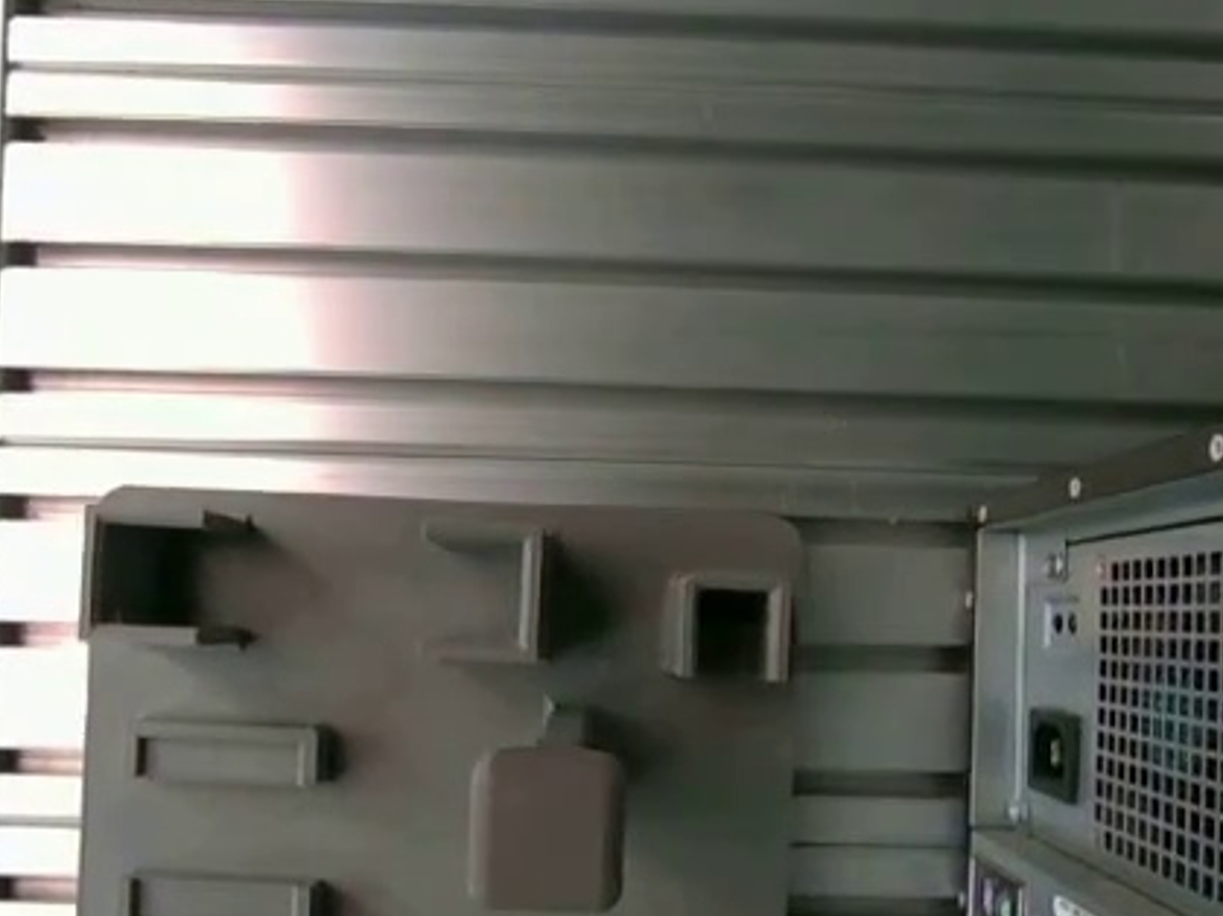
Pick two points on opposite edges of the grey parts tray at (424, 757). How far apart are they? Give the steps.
Actual size ≈ 21.6 cm
Edge pixels: (87, 825), (787, 847)
Size in pixels = √((787 − 87)² + (847 − 825)²) = 700 px
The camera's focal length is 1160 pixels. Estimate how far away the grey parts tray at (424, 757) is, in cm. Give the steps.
Depth = focal length × actual size / size in pixels = 1160 × 21.6 / 700 = 35.8 cm
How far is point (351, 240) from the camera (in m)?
0.364
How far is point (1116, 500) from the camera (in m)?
0.264
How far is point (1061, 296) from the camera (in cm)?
36.8
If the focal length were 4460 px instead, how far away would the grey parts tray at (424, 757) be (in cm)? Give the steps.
Depth = focal length × actual size / size in pixels = 4460 × 21.6 / 700 = 137.6 cm
